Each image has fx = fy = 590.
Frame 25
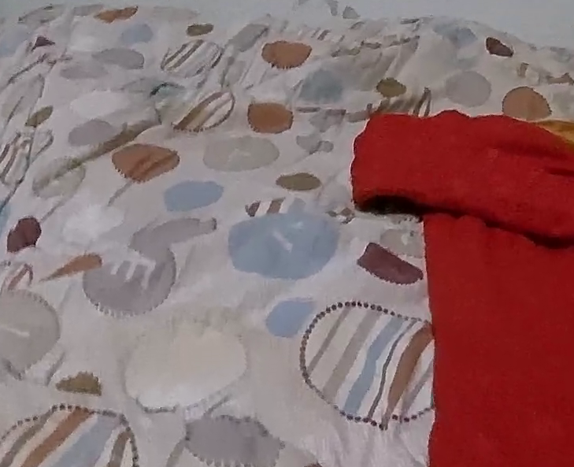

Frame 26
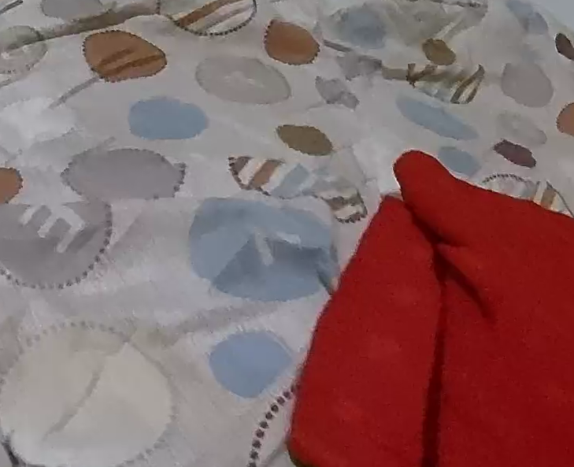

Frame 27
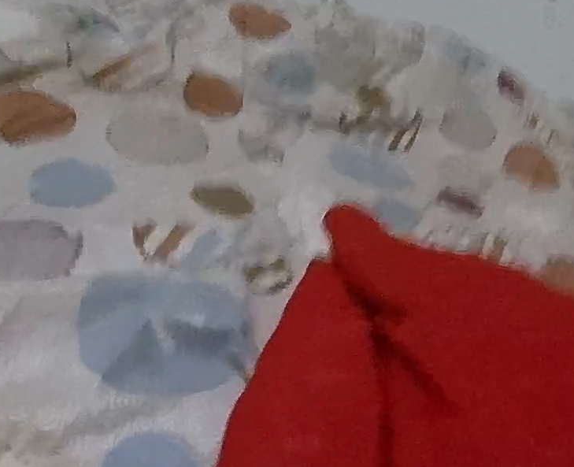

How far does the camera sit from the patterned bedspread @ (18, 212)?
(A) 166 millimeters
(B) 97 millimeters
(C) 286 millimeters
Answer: C
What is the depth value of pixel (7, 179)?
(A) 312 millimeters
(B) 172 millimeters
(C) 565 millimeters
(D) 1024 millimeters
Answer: A
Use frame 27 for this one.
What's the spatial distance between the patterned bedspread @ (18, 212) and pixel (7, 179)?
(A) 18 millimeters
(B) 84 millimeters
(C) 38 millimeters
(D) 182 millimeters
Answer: C
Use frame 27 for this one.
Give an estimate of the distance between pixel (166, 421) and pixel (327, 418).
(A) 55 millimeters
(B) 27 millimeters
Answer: A
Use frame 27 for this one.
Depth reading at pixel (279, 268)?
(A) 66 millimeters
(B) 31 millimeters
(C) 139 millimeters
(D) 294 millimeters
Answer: D
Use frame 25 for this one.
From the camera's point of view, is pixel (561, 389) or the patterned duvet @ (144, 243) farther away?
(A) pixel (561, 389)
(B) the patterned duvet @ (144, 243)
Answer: B
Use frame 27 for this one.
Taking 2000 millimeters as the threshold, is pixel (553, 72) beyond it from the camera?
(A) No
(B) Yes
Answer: A
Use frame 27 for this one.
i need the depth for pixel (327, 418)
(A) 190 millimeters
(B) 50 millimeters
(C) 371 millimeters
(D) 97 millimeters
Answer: A
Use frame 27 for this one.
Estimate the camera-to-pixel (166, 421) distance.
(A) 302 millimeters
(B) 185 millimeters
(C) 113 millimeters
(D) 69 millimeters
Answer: B
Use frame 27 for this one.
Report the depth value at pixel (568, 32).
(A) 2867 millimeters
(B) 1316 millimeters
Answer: B
